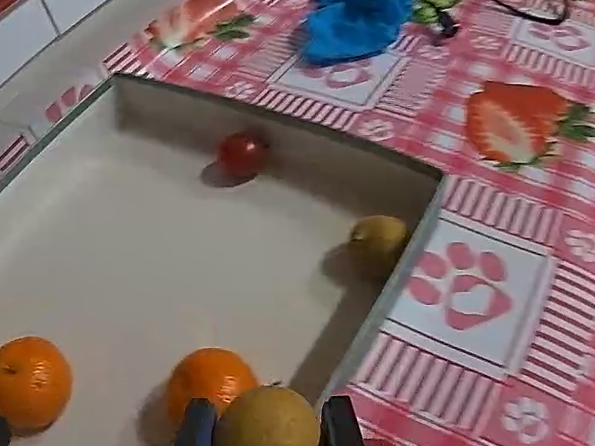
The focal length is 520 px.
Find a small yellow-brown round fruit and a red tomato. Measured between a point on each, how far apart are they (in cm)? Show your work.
Small yellow-brown round fruit: pixel (265, 438), depth ~ 9.9 cm
Red tomato: pixel (243, 154), depth ~ 25.3 cm
Difference in the image plane ~ 9.5 cm
Depth difference = 25.3 - 9.9 = 15.4 cm
Total distance = sqrt(difference in the image plane**2 + depth difference**2) = sqrt(9.5**2 + 15.4**2) = 18.1 cm
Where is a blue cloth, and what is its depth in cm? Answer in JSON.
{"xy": [358, 15], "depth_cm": 33.2}
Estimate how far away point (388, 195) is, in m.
0.23
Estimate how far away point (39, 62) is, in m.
1.48
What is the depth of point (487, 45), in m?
0.31
